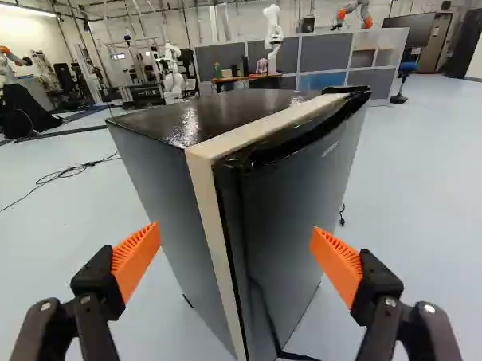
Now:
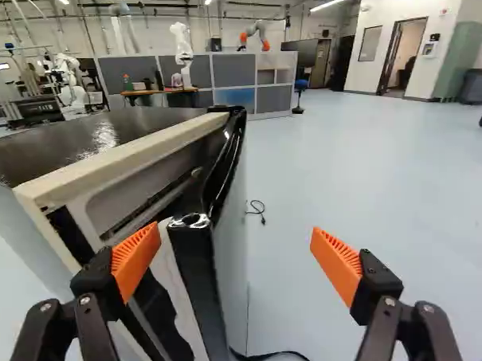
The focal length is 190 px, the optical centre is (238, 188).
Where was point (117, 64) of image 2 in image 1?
[211, 51]
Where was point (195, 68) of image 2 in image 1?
[283, 53]
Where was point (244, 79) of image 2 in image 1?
[336, 62]
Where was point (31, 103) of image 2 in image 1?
[140, 89]
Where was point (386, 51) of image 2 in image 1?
out of view
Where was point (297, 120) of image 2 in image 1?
[396, 111]
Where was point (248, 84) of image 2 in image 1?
[340, 67]
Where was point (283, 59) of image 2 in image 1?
[387, 37]
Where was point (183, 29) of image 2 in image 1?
[277, 11]
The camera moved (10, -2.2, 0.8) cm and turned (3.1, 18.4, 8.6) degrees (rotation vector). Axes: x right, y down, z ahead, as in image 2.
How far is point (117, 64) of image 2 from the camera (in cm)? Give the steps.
Same point in image 1: (211, 51)
Lens distortion: small
With the camera's turn undone = (211, 51) rotated by (-3.1, -18.4, -8.6) degrees = (124, 61)
Disparity in x = 124 − 117 = 7 px, too small to triangulate
Depth by eye ≈ 261.5 cm
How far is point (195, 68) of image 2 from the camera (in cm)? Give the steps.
Same point in image 1: (283, 53)
Lens distortion: small
With the camera's turn undone = (283, 53) rotated by (-3.1, -18.4, -8.6) degrees = (202, 68)
Disparity in x = 202 − 195 = 7 px, too small to triangulate
Depth by eye ≈ 327.2 cm
